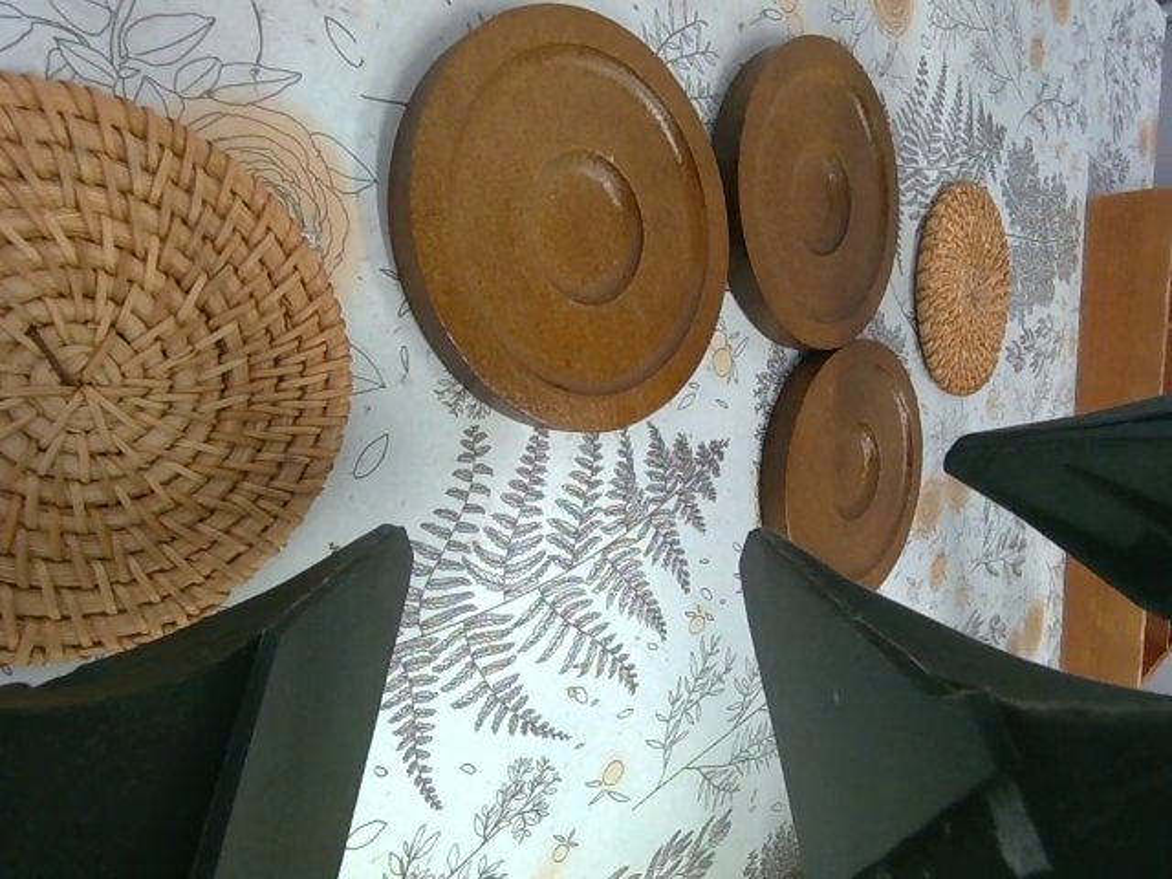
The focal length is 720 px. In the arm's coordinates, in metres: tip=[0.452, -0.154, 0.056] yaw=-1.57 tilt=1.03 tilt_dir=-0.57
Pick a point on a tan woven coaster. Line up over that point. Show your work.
Tan woven coaster: pixel (962, 273)
Where the gripper would land: (460, 514)
Error right in the image ≈ 0.278 m
Error up in the image ≈ 0.093 m
Image right, in the arm's axes = (cos(yaw), sin(yaw)) = (cos(-1.57), sin(-1.57)) = (0.001, -1.000)
Image up, in the arm's axes = (-sin(yaw), cos(yaw)) = (1.000, 0.001)
Move = error right × image right + error up × image up = 0.278 × (0.001, -1.000) + 0.093 × (1.000, 0.001) = (0.093, -0.278) m
Target = tip + move = (0.452, -0.154) + (0.093, -0.278) = (0.545, -0.432) m
Length of the move = √(0.093² + (-0.278)²) = 0.293 m
Lined up before moving (within 0.02 m)? 0.293 ≥ 0.02, so no
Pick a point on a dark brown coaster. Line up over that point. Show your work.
Dark brown coaster: pixel (803, 132)
Where the gripper would land: (460, 514)
Error right in the image ≈ 0.129 m
Error up in the image ≈ 0.123 m
Image right, in the arm's axes = (cos(yaw), sin(yaw)) = (cos(-1.57), sin(-1.57)) = (0.001, -1.000)
Image up, in the arm's axes = (-sin(yaw), cos(yaw)) = (1.000, 0.001)
Move = error right × image right + error up × image up = 0.129 × (0.001, -1.000) + 0.123 × (1.000, 0.001) = (0.123, -0.129) m
Target = tip + move = (0.452, -0.154) + (0.123, -0.129) = (0.575, -0.283) m
Length of the move = √(0.123² + (-0.129)²) = 0.178 m
Lined up before moving (within 0.02 m)? 0.178 ≥ 0.02, so no
